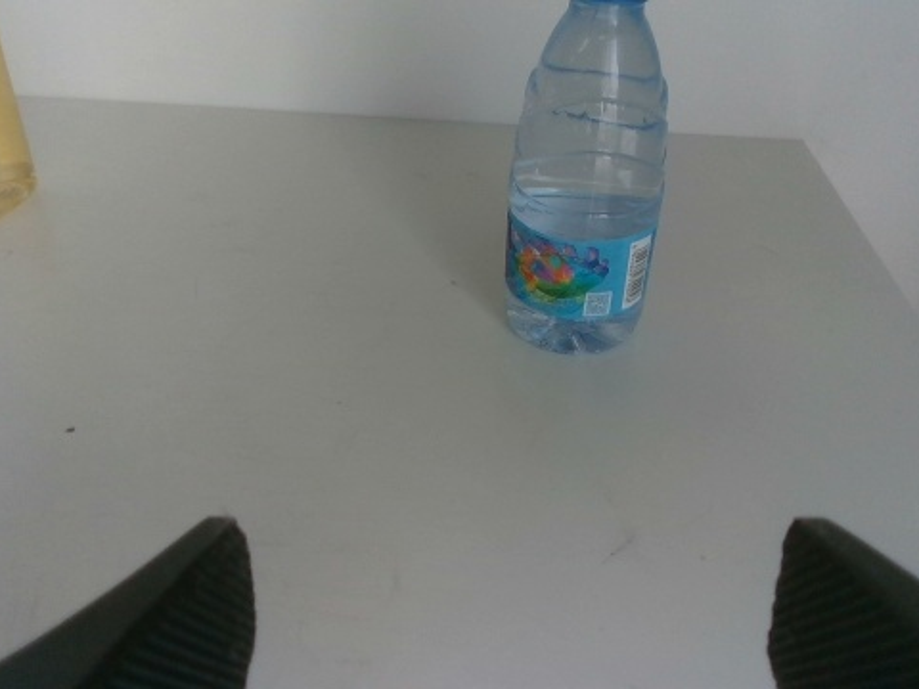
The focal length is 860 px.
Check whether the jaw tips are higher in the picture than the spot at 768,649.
Yes.
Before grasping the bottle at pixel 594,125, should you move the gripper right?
Yes.
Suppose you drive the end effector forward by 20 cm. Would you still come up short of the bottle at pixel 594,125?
Yes.
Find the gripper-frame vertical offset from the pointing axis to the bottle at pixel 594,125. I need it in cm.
up: 3.4
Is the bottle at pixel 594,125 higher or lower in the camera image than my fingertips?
Higher.
